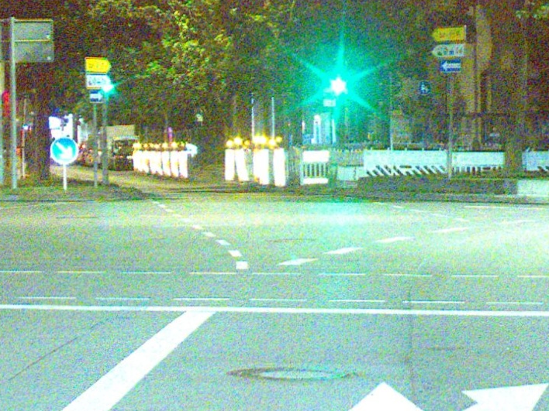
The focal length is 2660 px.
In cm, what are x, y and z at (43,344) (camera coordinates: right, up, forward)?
(-168, -101, 1935)

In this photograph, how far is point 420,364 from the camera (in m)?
17.9

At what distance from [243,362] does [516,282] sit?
9.95 meters

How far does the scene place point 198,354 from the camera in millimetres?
18556

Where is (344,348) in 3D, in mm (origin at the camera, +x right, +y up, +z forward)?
(496, -1012, 18877)

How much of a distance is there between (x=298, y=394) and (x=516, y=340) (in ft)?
15.0

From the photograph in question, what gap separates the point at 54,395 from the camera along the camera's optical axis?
15.6m

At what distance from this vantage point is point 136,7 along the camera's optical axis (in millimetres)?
76578

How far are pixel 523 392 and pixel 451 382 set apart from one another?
1.85 ft

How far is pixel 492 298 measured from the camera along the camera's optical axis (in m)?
24.8

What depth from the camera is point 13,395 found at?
15.6 m

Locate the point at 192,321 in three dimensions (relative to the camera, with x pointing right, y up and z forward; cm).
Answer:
(-67, -94, 2169)

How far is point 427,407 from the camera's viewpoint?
15.3m

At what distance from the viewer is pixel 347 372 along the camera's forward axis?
17.2 metres

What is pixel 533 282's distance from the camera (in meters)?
27.3

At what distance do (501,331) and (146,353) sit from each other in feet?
11.3
